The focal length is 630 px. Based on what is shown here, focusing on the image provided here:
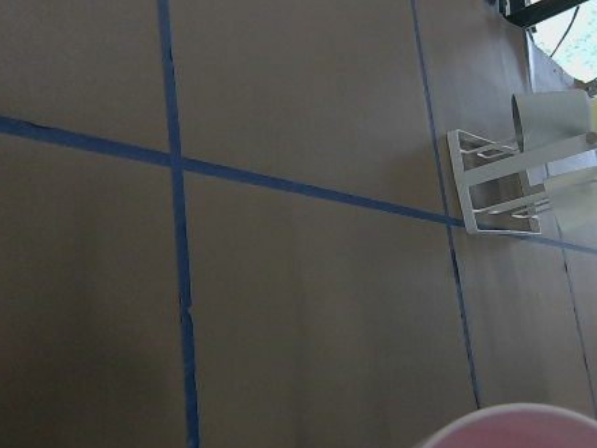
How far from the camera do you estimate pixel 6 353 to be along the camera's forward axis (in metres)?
0.328

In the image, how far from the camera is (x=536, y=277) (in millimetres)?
915

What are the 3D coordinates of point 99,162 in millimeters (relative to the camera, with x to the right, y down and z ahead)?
(-121, -37, 395)

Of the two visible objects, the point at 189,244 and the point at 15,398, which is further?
the point at 189,244

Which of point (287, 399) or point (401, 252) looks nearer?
point (287, 399)

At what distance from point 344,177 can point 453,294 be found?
0.211 meters

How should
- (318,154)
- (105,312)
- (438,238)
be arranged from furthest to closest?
1. (438,238)
2. (318,154)
3. (105,312)

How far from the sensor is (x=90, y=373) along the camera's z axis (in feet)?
1.179

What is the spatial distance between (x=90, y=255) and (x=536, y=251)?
742 mm

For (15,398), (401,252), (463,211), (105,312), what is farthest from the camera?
(463,211)

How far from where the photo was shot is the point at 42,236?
357 millimetres

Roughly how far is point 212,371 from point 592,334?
33.05 inches

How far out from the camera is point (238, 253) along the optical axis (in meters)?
0.466

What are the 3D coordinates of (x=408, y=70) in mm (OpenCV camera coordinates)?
(131, -184, 748)

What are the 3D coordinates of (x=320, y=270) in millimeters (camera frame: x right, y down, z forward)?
(18, 39, 533)

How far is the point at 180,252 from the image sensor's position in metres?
0.425

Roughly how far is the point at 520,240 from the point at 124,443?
0.684 m

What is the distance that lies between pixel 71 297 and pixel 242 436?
15.1 centimetres

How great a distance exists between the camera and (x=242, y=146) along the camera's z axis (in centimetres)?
49.5

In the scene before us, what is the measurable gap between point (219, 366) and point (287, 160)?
0.188 meters

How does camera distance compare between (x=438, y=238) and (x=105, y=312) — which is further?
(x=438, y=238)

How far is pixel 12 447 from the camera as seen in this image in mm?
320

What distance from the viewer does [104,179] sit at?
39.5cm
